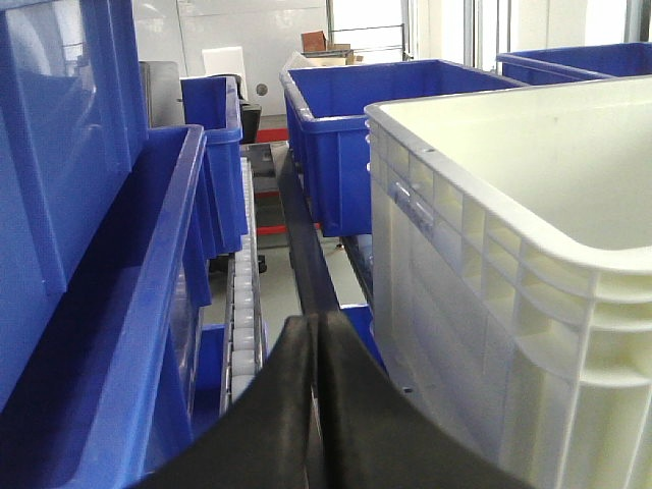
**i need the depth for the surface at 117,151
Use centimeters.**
45.6 cm

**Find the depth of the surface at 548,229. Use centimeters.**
18.2 cm

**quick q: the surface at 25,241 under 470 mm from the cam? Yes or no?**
Yes

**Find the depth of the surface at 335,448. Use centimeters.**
7.4 cm

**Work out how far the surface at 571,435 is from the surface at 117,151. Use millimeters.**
406 mm

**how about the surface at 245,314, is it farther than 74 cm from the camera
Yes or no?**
No

